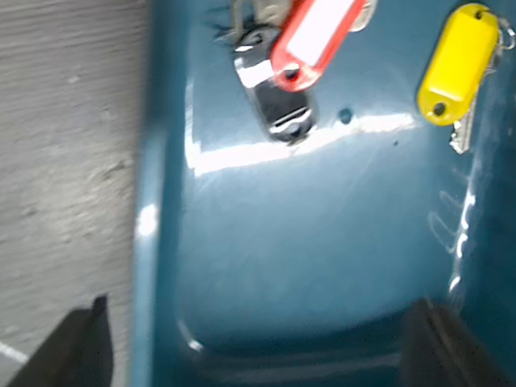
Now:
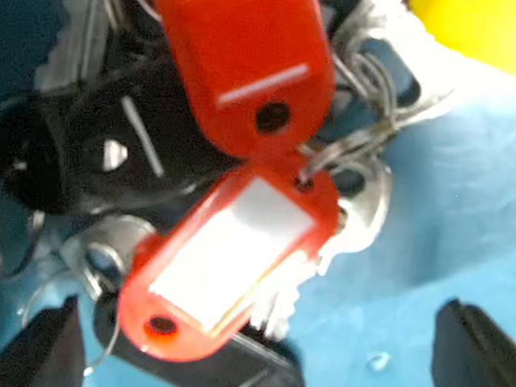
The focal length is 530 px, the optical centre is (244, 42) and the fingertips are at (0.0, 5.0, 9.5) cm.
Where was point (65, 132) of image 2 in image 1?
out of view
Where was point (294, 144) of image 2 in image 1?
out of view
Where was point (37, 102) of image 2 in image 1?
out of view
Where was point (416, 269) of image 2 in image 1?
[374, 59]
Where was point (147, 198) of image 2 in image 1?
out of view
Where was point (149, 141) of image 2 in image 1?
out of view
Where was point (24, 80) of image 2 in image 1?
out of view
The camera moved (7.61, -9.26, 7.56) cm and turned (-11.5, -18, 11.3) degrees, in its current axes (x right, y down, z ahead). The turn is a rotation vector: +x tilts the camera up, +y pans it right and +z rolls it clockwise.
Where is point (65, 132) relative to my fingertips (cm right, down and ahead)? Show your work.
Match in image 1: out of view, so can't triangulate
Depth ≈ 8.4 cm
Right of the camera = (x - centre x) * depth / focal length = (65 - 244) * 8.4 / 530 = -2.8 cm
Down from the camera = (y - centre y) * depth / focal length = (132 - 42) * 8.4 / 530 = 1.4 cm
Offset = (right, down, depth) - fingertips = (-2.8, 1.4, 8.4) - (0.0, 5.0, 9.5) = (-2.8, -3.6, -1.1) cm
Between the fingers? no
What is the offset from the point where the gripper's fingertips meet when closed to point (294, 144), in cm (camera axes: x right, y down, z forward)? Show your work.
Match in image 1: out of view, so can't triangulate
Depth ≈ 8.0 cm
Right of the camera = (x - centre x) * depth / focal length = (294 - 244) * 8.0 / 530 = 0.8 cm
Down from the camera = (y - centre y) * depth / focal length = (144 - 42) * 8.0 / 530 = 1.5 cm
Offset = (right, down, depth) - fingertips = (0.8, 1.5, 8.0) - (0.0, 5.0, 9.5) = (0.8, -3.5, -1.5) cm
Between the fingers? no
